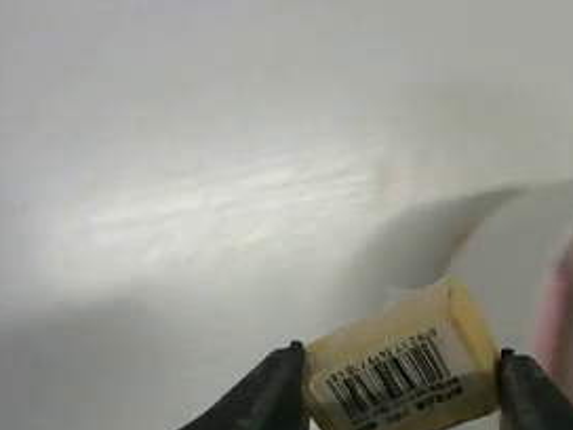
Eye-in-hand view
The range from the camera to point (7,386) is 30.0 centimeters.
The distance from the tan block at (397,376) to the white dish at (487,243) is 17.3 centimeters.
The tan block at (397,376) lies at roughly 13.8 centimeters from the camera.
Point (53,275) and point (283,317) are 8.5 centimeters apart.
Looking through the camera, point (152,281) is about 31.7 centimeters away.
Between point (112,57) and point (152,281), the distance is 8.2 centimeters.
